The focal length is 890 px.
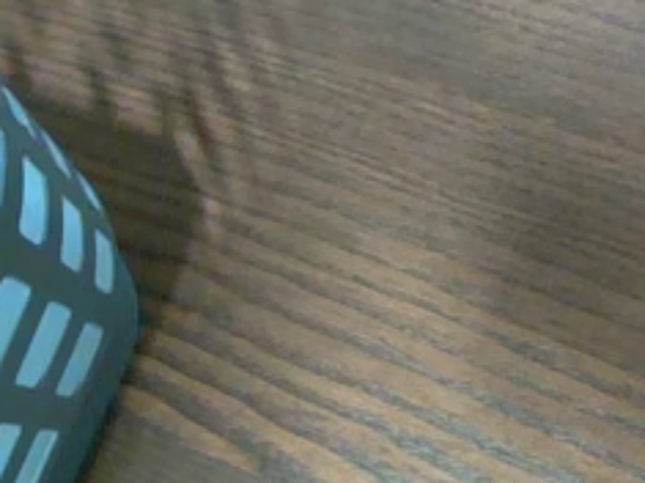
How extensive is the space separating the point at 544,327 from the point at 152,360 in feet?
0.43

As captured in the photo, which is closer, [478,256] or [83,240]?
[83,240]

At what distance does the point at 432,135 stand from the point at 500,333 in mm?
74

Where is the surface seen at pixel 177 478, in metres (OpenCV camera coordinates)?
(-0.046, 0.078, 0.293)

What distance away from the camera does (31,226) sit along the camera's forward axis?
0.21 m

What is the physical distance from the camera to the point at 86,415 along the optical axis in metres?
0.28

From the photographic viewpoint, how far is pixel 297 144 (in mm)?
322

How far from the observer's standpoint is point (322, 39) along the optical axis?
33.3cm

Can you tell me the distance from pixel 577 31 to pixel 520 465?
152 millimetres

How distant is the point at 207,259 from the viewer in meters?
0.32

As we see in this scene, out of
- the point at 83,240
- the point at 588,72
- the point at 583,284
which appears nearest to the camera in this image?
the point at 83,240

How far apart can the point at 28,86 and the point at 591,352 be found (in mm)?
230

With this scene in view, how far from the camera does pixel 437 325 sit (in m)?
0.29

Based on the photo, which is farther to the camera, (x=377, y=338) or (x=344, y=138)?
(x=344, y=138)

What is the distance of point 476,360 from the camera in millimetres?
282

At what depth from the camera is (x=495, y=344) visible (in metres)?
0.28

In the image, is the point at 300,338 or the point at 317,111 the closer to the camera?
the point at 300,338

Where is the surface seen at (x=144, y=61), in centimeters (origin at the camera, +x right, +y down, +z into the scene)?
(-6.4, -6.6, 34.7)

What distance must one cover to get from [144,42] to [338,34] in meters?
0.07

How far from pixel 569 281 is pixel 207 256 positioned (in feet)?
0.41

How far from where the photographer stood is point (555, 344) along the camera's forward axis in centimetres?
27.8

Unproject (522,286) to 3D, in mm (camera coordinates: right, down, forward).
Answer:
(66, 15, 286)

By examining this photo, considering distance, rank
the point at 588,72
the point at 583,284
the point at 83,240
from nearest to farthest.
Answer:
the point at 83,240 → the point at 583,284 → the point at 588,72
